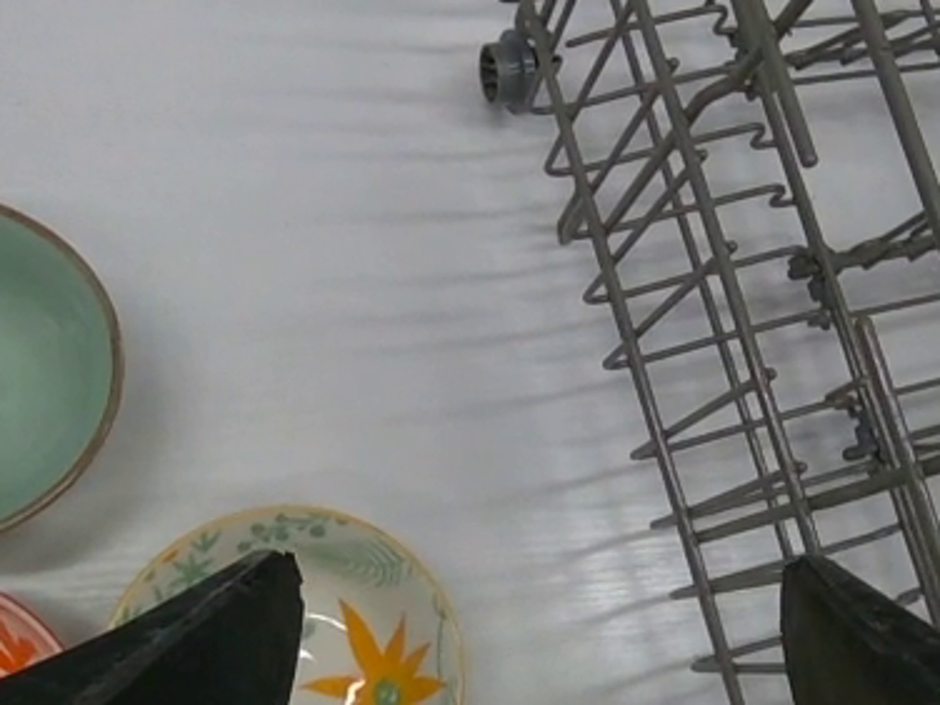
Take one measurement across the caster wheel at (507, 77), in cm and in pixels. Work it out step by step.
True span ≈ 3.2 cm
Edges: (507, 31), (507, 108)
Span in pixels = 108 - 31 = 77 px
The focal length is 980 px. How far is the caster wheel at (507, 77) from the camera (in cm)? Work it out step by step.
Depth = focal length * true span / span in pixels = 980 * 3.2 / 77 = 40.7 cm
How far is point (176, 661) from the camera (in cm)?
10.3
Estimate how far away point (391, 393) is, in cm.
41.3
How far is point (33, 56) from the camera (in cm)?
40.2
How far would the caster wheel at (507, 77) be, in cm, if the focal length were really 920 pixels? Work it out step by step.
Depth = focal length * true span / span in pixels = 920 * 3.2 / 77 = 38.2 cm
